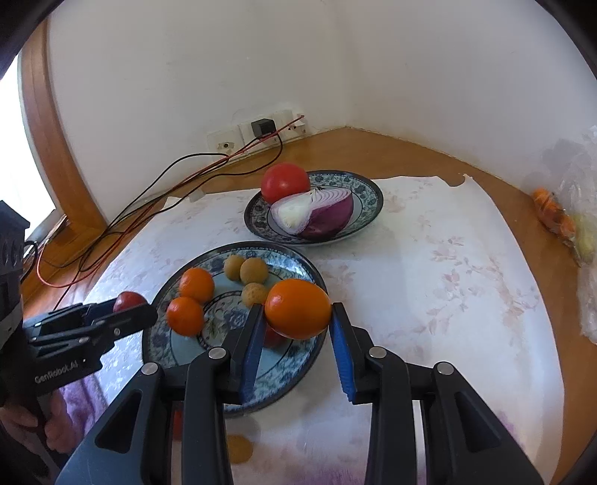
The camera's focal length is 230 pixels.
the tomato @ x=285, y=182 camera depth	27.5 centimeters
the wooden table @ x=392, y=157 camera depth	40.7 centimeters
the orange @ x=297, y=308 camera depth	10.4 centimeters
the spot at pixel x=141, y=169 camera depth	43.5 centimeters
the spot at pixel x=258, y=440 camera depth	11.3 centimeters
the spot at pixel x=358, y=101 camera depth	53.4 centimeters
